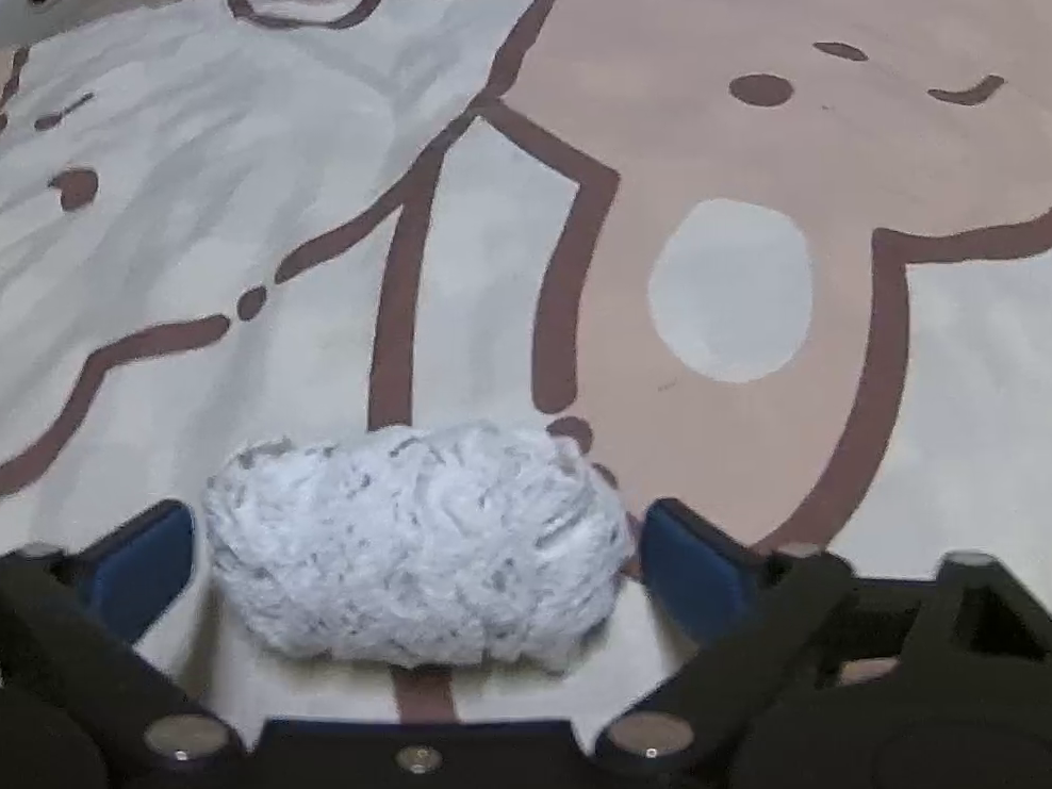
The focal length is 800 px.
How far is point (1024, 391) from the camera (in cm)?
15.3
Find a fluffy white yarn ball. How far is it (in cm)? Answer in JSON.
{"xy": [420, 544], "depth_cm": 13.0}
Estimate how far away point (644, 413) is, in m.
0.179
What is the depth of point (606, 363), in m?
0.191
